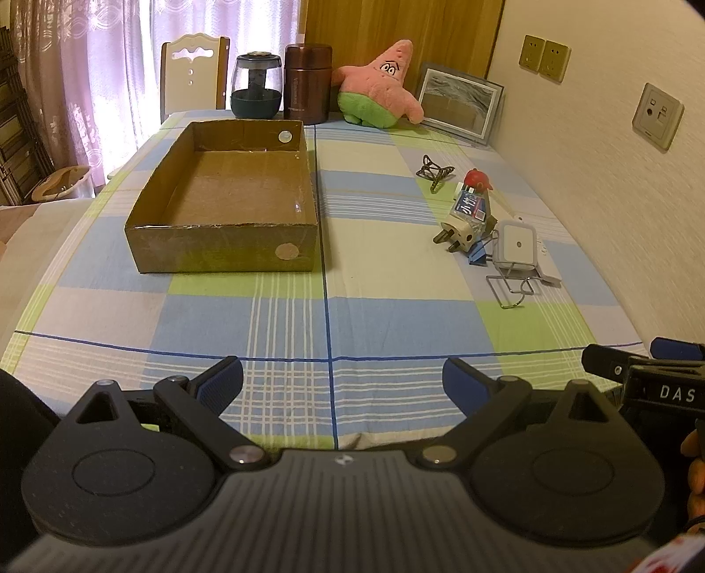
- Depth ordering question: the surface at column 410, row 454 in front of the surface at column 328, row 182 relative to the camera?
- yes
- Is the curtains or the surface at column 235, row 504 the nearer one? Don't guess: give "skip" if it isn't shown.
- the surface at column 235, row 504
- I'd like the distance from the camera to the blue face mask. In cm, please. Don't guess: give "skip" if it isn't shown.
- skip
